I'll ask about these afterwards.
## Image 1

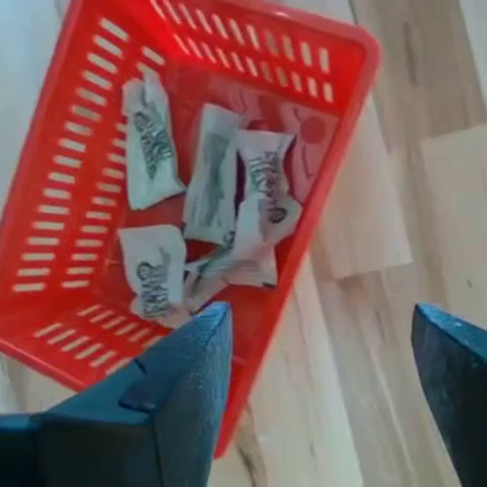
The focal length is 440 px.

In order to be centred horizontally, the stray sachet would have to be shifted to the right.
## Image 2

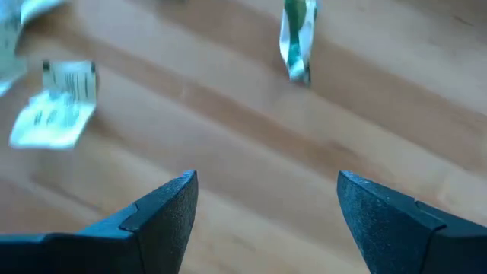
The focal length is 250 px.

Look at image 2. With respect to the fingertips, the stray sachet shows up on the left side of the frame.
